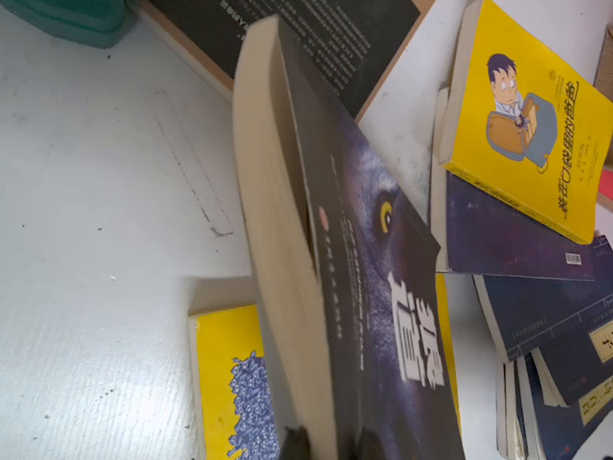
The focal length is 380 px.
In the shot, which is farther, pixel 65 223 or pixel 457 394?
pixel 457 394

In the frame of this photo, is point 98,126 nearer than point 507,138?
Yes

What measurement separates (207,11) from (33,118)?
4.24 inches

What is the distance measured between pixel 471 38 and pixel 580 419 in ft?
1.299

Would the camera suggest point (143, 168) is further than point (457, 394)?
No

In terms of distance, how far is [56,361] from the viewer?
0.727 feet

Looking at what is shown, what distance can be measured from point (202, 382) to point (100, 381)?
0.192 feet

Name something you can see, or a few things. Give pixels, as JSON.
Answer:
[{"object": "wolf book", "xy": [367, 276]}]

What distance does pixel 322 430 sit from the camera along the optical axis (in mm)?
77

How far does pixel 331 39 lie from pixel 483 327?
29.3 cm

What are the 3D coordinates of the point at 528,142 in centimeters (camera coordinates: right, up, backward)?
(20.4, 7.5, -33.6)

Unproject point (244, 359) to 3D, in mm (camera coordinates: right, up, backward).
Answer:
(-38, -76, -243)

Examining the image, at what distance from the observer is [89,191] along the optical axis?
0.731 feet

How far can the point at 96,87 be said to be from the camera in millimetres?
221

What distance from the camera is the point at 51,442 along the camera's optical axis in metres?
0.223

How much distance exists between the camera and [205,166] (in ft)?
0.814

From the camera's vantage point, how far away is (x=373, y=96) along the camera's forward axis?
27.6 cm

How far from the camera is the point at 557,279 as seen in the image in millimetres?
374
